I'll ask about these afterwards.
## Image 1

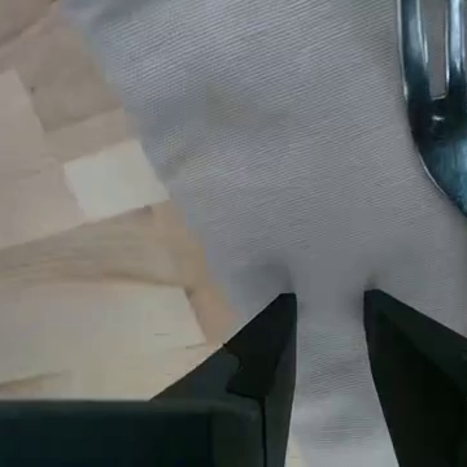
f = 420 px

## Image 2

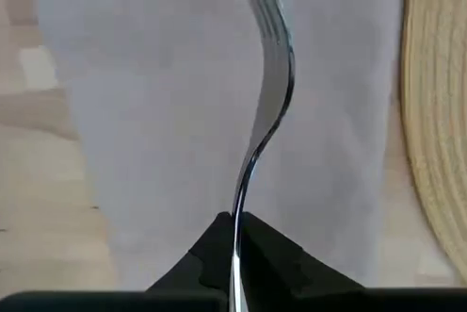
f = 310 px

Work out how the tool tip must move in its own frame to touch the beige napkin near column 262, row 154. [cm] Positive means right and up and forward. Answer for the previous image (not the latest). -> (-1.8, 3.9, 1.0)
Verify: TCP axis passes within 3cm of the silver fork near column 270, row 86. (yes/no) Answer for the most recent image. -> No
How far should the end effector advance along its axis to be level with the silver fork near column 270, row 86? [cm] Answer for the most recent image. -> 3.5
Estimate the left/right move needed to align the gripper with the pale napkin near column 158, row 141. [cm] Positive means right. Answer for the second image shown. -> -3.2
